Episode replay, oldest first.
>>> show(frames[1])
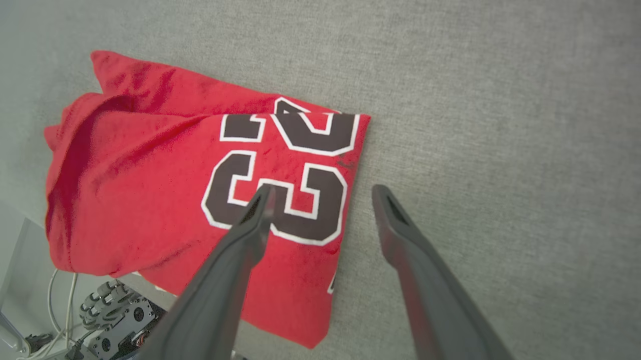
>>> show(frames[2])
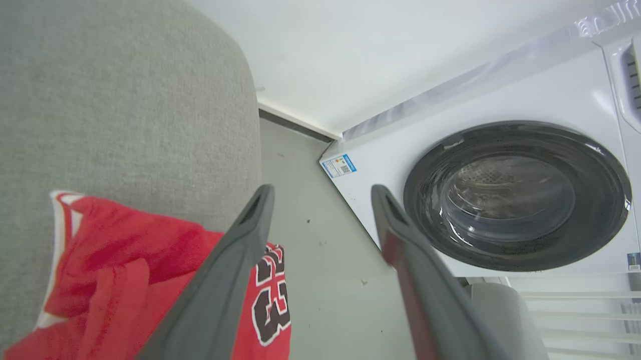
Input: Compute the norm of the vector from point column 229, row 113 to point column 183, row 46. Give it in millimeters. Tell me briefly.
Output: ~62 millimetres
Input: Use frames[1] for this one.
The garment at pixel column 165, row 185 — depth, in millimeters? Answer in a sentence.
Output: The garment at pixel column 165, row 185 sits about 157 millimetres away.
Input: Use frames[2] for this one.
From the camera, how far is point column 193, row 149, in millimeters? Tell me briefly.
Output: Depth: 187 millimetres.
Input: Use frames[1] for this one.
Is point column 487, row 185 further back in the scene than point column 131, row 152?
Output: no
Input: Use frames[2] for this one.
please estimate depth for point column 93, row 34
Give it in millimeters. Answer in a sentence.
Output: Point column 93, row 34 sits about 148 millimetres away.
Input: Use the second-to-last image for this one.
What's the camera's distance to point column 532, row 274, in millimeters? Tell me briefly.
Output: Estimated at 127 millimetres.
